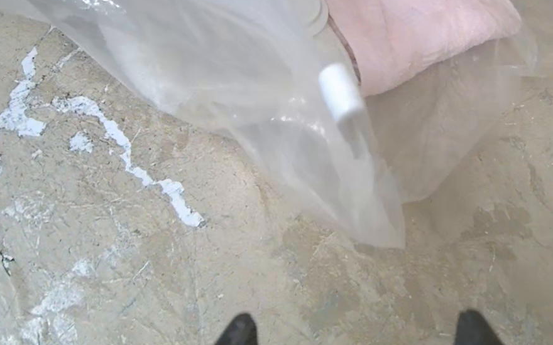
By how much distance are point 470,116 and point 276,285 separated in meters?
0.218

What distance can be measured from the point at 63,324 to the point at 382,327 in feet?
0.643

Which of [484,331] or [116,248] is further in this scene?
[116,248]

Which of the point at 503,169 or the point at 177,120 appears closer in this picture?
the point at 177,120

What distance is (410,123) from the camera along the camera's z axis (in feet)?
1.154

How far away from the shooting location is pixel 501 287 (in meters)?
0.329

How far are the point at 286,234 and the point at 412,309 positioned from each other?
10.5 centimetres

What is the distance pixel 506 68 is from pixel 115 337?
0.381m

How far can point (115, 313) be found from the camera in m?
0.290

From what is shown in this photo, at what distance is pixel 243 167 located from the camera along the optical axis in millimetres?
321

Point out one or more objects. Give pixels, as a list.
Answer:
- small white slider clip (342, 96)

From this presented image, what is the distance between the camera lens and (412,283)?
0.320 meters

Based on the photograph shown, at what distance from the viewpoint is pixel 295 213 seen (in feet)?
1.045

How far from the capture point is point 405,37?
330mm

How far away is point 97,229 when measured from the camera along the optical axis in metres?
0.299

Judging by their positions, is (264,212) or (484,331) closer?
(484,331)

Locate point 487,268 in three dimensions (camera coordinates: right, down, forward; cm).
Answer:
(17.1, 7.2, 33.1)

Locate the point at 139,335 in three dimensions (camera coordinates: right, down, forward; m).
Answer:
(-0.076, 0.086, 0.289)
